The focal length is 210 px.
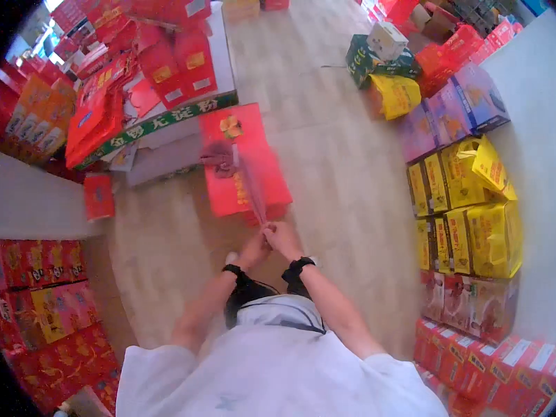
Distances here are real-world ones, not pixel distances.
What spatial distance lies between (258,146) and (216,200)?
0.247 m

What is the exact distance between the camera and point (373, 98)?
1.516m

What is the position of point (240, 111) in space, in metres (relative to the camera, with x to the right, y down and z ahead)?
(-0.155, -0.390, 0.789)

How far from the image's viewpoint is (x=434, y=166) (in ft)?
4.249

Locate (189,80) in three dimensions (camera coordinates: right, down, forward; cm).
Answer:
(-32.1, -44.6, 61.0)

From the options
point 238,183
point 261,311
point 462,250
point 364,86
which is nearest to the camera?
point 261,311

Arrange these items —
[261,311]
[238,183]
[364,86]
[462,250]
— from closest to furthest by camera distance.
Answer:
1. [261,311]
2. [238,183]
3. [462,250]
4. [364,86]

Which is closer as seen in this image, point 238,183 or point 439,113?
point 238,183

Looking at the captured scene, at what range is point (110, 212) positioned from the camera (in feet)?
4.473

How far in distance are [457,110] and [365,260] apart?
4.540 feet

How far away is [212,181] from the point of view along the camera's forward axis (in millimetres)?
736

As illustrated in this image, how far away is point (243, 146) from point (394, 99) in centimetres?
138.7

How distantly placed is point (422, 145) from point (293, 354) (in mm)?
1718

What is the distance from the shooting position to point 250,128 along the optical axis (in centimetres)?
76.8

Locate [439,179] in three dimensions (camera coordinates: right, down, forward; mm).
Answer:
(1200, -223, 1259)

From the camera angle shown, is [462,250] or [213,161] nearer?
[213,161]

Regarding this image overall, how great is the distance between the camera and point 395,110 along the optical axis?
55.44 inches

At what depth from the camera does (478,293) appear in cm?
86.4

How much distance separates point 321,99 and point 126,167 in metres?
1.817

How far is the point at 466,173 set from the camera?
1000 millimetres

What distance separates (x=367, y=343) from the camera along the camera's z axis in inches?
12.73

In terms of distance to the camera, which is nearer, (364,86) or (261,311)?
(261,311)

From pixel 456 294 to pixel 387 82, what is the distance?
1.814m
